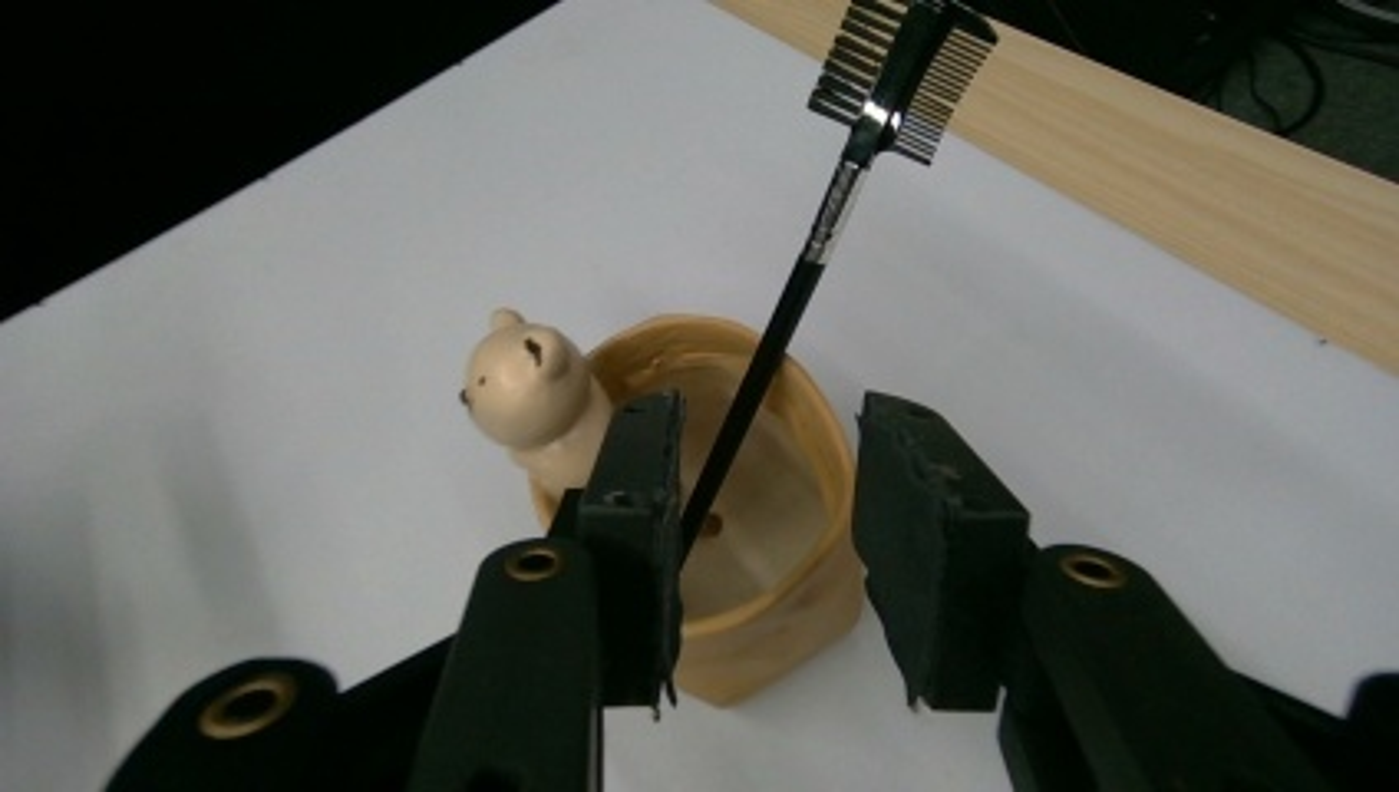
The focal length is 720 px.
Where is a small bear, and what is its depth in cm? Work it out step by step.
Pixel: (536, 400)
Opposite edges: (499, 441), (581, 355)
Apparent size = √((581 - 499)² + (441 - 355)²) = 119 px
Physical size ≈ 2.5 cm
Depth = focal length · physical size / apparent size = 720 · 2.5 / 119 = 15.1 cm
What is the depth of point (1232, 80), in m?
1.145
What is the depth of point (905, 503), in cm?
8.4
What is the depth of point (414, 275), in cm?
32.0
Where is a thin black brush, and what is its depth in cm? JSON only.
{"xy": [912, 47], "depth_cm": 12.7}
